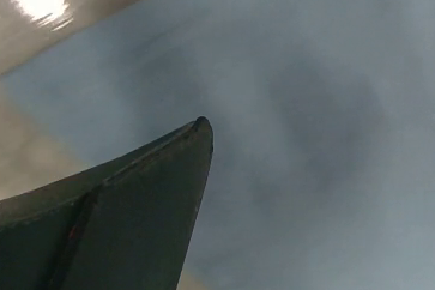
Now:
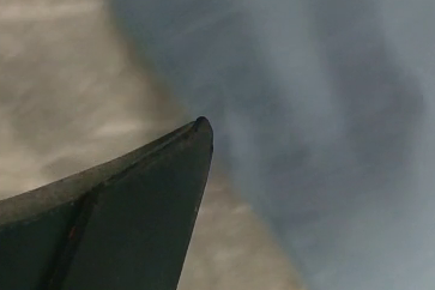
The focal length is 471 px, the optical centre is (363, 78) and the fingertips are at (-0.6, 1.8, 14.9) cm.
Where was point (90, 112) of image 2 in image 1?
[2, 184]
